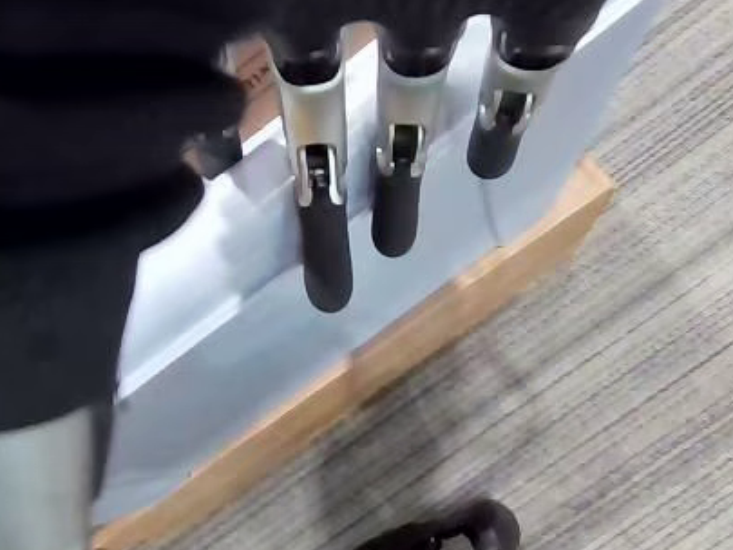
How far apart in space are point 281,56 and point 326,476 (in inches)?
21.78

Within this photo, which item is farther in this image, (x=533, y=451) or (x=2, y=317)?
(x=533, y=451)

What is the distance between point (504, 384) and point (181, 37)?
23.48 inches

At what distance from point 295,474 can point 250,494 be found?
53 mm

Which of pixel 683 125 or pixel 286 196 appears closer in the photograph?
pixel 286 196

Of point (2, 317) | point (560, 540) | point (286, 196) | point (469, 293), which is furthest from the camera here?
point (560, 540)

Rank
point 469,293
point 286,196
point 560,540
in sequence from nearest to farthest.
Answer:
point 286,196, point 469,293, point 560,540

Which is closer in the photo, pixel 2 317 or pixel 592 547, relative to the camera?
pixel 2 317

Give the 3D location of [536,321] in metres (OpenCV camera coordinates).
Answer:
(0.179, 0.049, 0.624)

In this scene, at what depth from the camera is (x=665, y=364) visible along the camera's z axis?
602 mm

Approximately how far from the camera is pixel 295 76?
110 mm

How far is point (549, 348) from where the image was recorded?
0.618m

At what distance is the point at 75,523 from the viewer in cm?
7.4

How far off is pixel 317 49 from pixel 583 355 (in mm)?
575

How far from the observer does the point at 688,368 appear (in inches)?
23.55

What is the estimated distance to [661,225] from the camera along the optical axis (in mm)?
628

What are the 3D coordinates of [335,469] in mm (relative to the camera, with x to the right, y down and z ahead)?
(-33, 204, 598)

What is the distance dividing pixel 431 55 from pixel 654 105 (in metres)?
0.638

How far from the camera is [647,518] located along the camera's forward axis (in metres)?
0.562

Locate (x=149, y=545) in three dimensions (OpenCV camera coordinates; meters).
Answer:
(-0.236, 0.294, 0.606)

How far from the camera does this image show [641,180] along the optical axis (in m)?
0.639

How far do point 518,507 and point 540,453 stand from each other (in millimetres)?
58

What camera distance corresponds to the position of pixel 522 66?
117 millimetres
